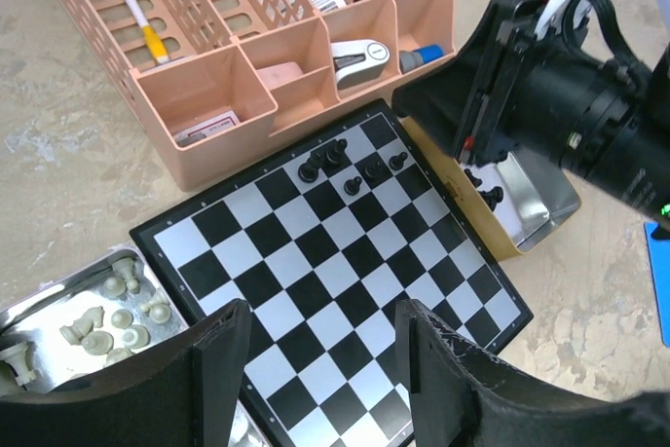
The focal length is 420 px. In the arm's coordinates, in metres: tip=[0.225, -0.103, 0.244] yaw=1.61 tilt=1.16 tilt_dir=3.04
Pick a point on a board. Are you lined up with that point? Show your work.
Board: pixel (281, 242)
Going straight down, the gripper lands at: (257, 343)
Gap right in the picture ≈ 0.014 m
Gap up in the picture ≈ 0.087 m
Picture right, in the arm's axes = (cos(yaw), sin(yaw)) = (cos(1.61), sin(1.61)) = (-0.039, 0.999)
Picture up, in the arm's axes = (-sin(yaw), cos(yaw)) = (-0.999, -0.039)
Move = gap right × picture right + gap up × picture up = 0.014 × (-0.039, 0.999) + 0.087 × (-0.999, -0.039) = (-0.087, 0.011) m
New position = tip + move = (0.225, -0.103) + (-0.087, 0.011) = (0.138, -0.092) m
Distance to move = √((-0.087)² + 0.011²) = 0.088 m
Lined up (within 0.02 m)? 0.088 ≥ 0.02, so no
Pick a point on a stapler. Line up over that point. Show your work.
Stapler: pixel (359, 55)
Going straight down, the gripper lands at: (257, 343)
Gap right in the picture ≈ 0.075 m
Gap up in the picture ≈ 0.271 m
Picture right, in the arm's axes = (cos(yaw), sin(yaw)) = (cos(1.61), sin(1.61)) = (-0.039, 0.999)
Picture up, in the arm's axes = (-sin(yaw), cos(yaw)) = (-0.999, -0.039)
Move = gap right × picture right + gap up × picture up = 0.075 × (-0.039, 0.999) + 0.271 × (-0.999, -0.039) = (-0.274, 0.064) m
New position = tip + move = (0.225, -0.103) + (-0.274, 0.064) = (-0.049, -0.039) m
Distance to move = √((-0.274)² + 0.064²) = 0.281 m
Already lined up (within 0.02 m)? 0.281 ≥ 0.02, so no
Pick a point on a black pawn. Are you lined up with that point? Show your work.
Black pawn: pixel (353, 184)
Going straight down, the gripper lands at: (257, 343)
Gap right in the picture ≈ 0.079 m
Gap up in the picture ≈ 0.147 m
Picture right, in the arm's axes = (cos(yaw), sin(yaw)) = (cos(1.61), sin(1.61)) = (-0.039, 0.999)
Picture up, in the arm's axes = (-sin(yaw), cos(yaw)) = (-0.999, -0.039)
Move = gap right × picture right + gap up × picture up = 0.079 × (-0.039, 0.999) + 0.147 × (-0.999, -0.039) = (-0.150, 0.073) m
New position = tip + move = (0.225, -0.103) + (-0.150, 0.073) = (0.075, -0.030) m
Distance to move = √((-0.150)² + 0.073²) = 0.167 m
Lined up (within 0.02 m)? 0.167 ≥ 0.02, so no
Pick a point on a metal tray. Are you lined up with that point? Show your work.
Metal tray: pixel (29, 321)
Going straight down, the gripper lands at: (257, 343)
Gap right in the picture ≈ -0.166 m
Gap up in the picture ≈ 0.012 m
Picture right, in the arm's axes = (cos(yaw), sin(yaw)) = (cos(1.61), sin(1.61)) = (-0.039, 0.999)
Picture up, in the arm's axes = (-sin(yaw), cos(yaw)) = (-0.999, -0.039)
Move = gap right × picture right + gap up × picture up = -0.166 × (-0.039, 0.999) + 0.012 × (-0.999, -0.039) = (-0.006, -0.166) m
New position = tip + move = (0.225, -0.103) + (-0.006, -0.166) = (0.219, -0.269) m
Distance to move = √((-0.006)² + (-0.166)²) = 0.166 m
Lined up (within 0.02 m)? 0.166 ≥ 0.02, so no
